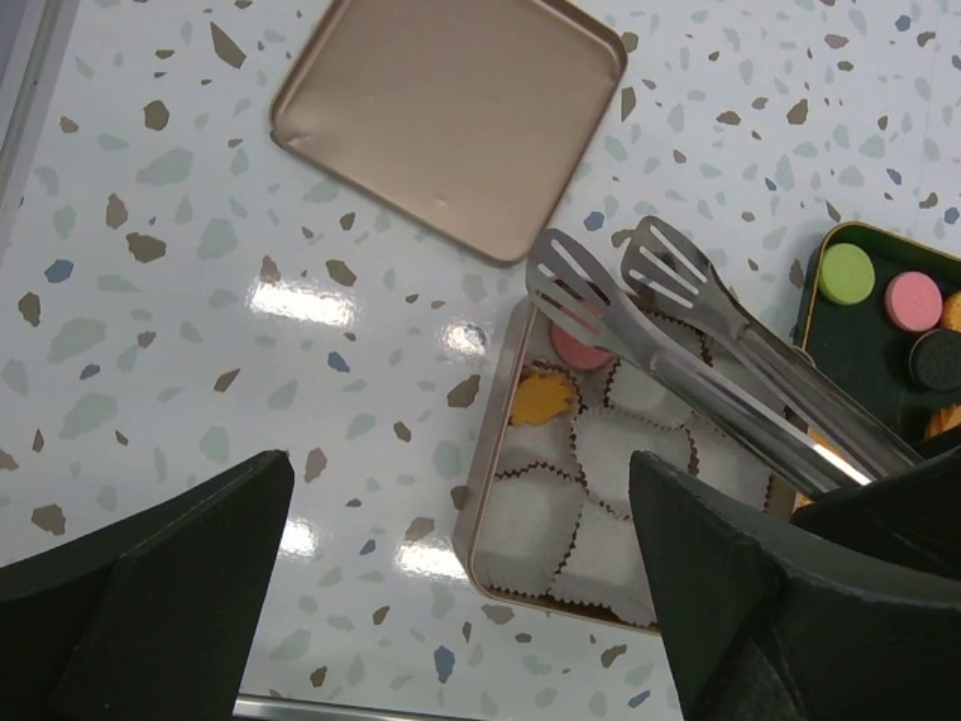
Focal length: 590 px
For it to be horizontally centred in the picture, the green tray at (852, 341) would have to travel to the left.
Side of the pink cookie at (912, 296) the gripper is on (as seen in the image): left
